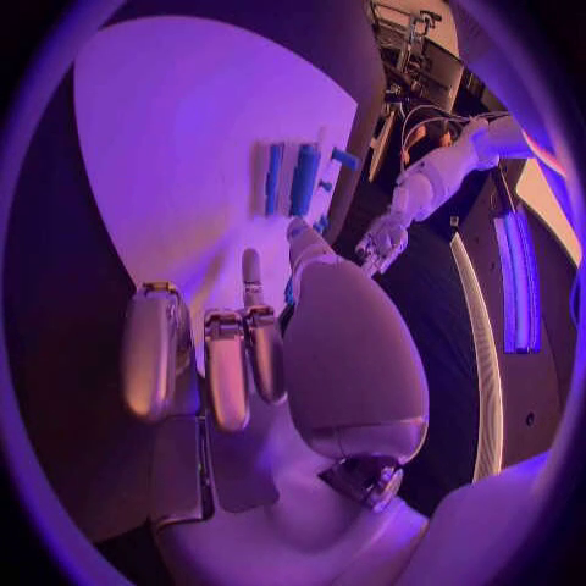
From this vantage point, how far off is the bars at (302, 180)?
14.8 cm.
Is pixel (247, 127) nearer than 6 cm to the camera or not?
No.
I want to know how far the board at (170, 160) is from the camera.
6.4 cm.
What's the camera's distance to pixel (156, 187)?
6.5 cm.
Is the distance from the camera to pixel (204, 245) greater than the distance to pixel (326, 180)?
No.
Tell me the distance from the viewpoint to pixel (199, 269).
12.0 cm.
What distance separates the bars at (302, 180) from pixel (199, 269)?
11.6 cm.
